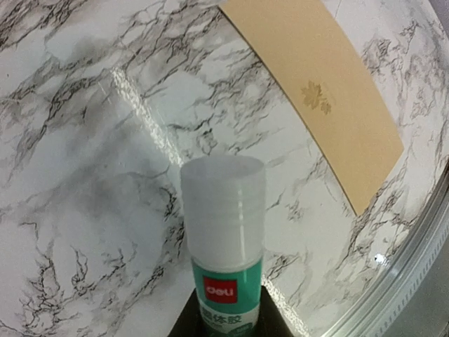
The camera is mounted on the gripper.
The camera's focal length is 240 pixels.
The lateral move that lines the hand up with the gold leaf sticker located at (313, 98) is 6.9 cm to the right.
Counting only the direction the gripper points, the gold leaf sticker located at (313, 98) is ahead of the jaw tips by 12.7 cm.
